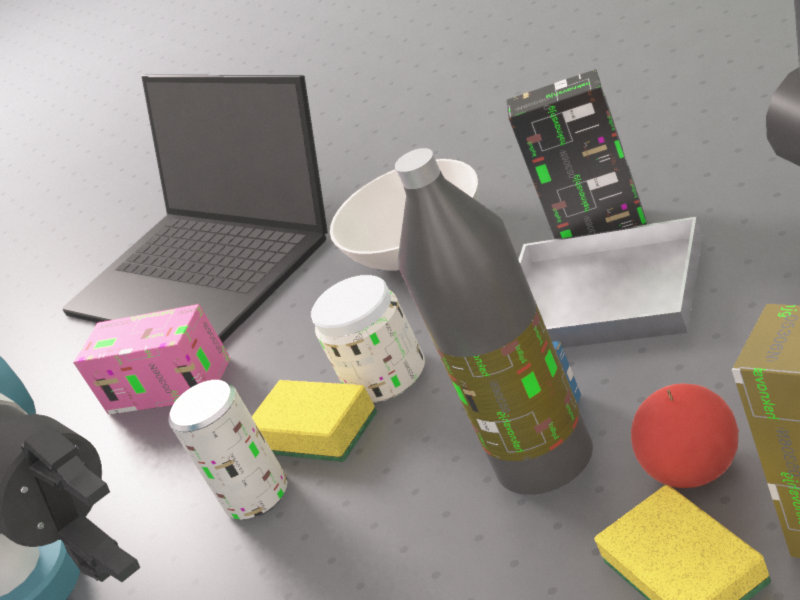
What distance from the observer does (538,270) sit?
53.79 inches

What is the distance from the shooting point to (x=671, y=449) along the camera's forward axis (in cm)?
100.6

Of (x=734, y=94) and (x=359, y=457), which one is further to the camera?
(x=734, y=94)

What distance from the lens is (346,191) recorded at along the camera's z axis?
167.4 centimetres

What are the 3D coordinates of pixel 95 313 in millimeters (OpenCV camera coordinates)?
(-377, 17, 1642)

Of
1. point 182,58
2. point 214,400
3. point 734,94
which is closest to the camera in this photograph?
point 214,400

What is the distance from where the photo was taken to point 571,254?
4.471ft

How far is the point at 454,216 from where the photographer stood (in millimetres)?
982

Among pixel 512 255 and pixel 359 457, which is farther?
pixel 359 457

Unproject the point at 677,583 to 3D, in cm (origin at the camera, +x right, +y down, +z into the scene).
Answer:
(19.7, 20.1, 94.2)

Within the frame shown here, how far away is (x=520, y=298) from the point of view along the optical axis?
3.352ft

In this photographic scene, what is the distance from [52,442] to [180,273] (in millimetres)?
795

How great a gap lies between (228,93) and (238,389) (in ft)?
1.353

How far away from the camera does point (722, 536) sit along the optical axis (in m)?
0.961

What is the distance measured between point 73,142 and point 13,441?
1363 mm

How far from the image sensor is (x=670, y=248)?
4.297 feet

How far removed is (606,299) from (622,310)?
0.092 ft
